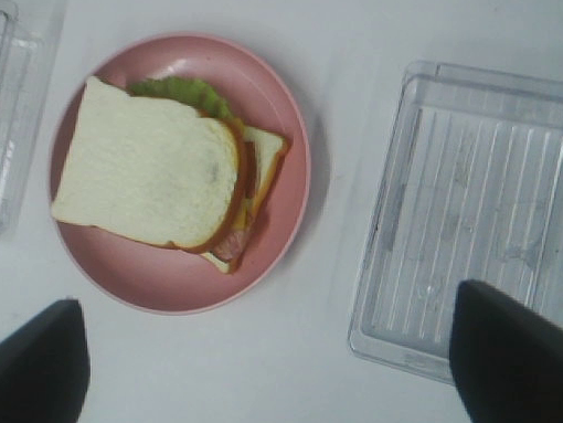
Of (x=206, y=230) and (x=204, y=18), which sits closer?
(x=206, y=230)

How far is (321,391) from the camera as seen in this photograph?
16.22 inches

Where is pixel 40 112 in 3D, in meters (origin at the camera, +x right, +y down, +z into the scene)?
(-0.204, -0.084, 0.458)

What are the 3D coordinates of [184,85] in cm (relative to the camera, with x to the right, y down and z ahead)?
(-7.3, -9.6, 41.3)

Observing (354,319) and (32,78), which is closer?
(354,319)

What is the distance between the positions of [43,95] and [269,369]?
0.957 feet

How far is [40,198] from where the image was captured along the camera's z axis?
1.492 feet

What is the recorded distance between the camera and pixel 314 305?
41.6cm

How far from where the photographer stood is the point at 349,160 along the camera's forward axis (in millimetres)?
417

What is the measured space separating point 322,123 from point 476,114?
110mm

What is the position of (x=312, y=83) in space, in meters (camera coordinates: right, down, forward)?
(0.024, -0.099, 0.423)

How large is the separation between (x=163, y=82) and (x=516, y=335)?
366mm

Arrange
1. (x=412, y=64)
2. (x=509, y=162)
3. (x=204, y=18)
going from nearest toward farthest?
1. (x=412, y=64)
2. (x=509, y=162)
3. (x=204, y=18)

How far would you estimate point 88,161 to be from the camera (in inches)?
15.41

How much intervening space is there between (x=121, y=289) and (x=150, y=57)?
0.589 ft

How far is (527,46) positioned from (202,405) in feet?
1.163

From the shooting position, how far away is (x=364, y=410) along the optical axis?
0.407 metres

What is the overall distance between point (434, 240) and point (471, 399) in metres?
0.300

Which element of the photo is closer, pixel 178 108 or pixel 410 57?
pixel 178 108

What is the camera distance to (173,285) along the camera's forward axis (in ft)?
1.387

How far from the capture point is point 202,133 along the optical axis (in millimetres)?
376

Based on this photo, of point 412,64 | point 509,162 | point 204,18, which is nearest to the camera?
point 412,64

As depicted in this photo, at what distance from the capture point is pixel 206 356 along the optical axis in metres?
0.426
